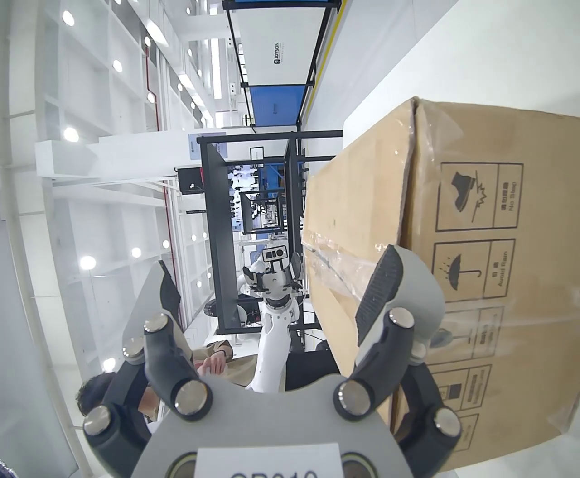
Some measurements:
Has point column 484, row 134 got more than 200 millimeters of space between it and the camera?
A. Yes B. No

B. No

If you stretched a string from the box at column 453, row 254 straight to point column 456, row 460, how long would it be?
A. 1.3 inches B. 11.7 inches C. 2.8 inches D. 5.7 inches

D. 5.7 inches

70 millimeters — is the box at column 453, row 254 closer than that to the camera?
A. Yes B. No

B. No

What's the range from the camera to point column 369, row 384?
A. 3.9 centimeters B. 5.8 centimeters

B. 5.8 centimeters

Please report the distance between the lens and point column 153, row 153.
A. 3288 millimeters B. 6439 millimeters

A. 3288 millimeters

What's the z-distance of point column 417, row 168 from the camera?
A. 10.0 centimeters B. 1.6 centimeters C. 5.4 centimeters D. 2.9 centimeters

A. 10.0 centimeters

